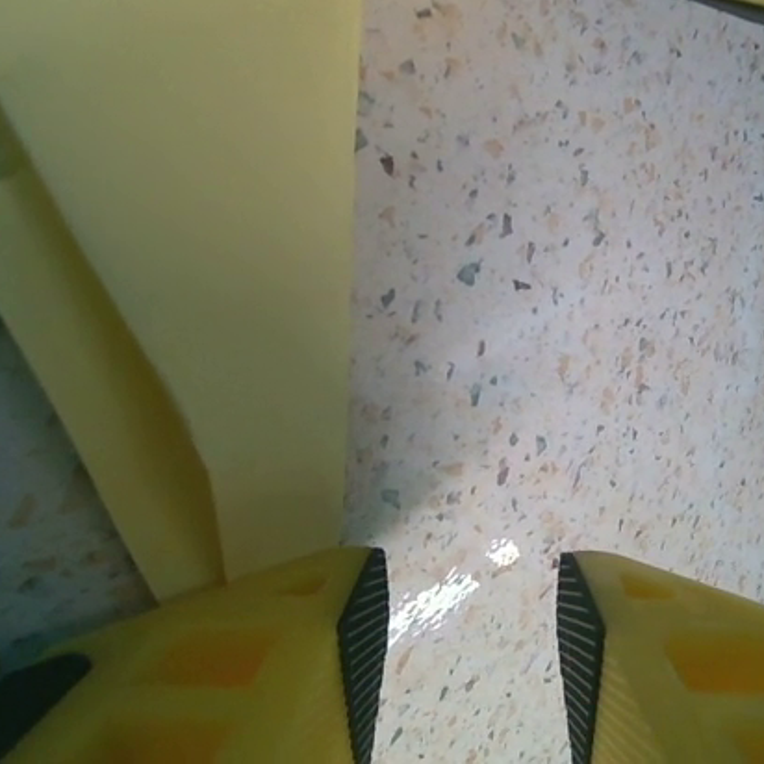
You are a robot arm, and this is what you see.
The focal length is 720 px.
Before grasping the yellow paper located at 114,407, what lateral and vertical alignment move is needed? left by 1.3 inches / up by 1.3 inches
